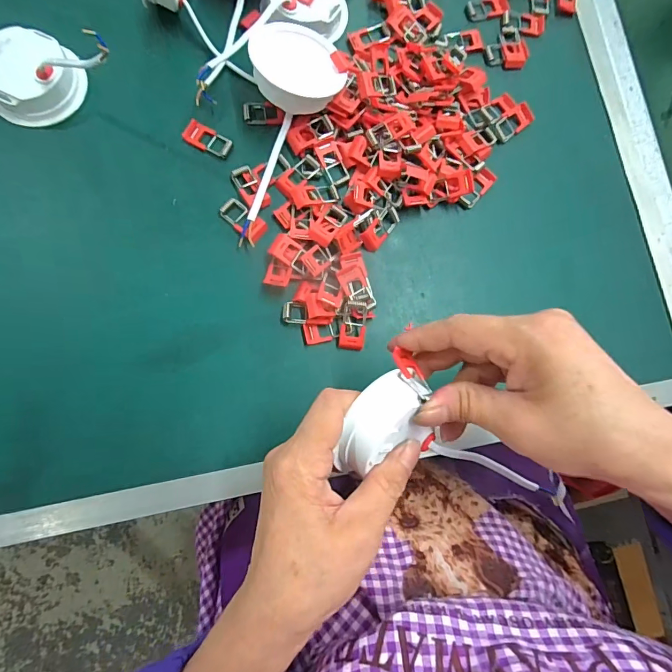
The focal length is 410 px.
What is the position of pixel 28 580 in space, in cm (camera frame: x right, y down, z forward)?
(-70.9, 56.5, 94.7)

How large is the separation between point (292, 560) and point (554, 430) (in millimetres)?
133

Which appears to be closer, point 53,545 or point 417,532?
point 417,532

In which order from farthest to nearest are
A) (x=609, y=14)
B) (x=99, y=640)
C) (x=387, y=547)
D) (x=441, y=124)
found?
(x=99, y=640), (x=609, y=14), (x=441, y=124), (x=387, y=547)

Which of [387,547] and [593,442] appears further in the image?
[387,547]

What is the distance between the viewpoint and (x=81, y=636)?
935 mm

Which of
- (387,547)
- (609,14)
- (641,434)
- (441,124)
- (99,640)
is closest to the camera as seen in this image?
(641,434)

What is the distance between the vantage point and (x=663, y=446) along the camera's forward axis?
0.18m

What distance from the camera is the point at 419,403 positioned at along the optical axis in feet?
0.72

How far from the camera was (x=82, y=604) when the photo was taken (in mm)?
943

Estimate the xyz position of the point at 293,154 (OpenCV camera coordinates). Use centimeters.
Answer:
(-3.4, -14.4, 32.7)

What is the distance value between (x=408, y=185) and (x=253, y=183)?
121mm

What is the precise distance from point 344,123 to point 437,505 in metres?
0.31

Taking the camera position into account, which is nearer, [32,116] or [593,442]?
[593,442]

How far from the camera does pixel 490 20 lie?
36.4 centimetres

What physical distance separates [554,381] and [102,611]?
3.816 ft

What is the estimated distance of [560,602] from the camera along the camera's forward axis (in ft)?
0.92

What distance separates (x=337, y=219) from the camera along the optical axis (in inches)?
12.47

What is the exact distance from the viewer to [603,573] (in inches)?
22.86

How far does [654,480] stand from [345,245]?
225 millimetres

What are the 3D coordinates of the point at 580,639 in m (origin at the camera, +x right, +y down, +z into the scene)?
(0.120, 0.149, 0.202)

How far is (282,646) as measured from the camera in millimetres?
191

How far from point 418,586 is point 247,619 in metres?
0.12
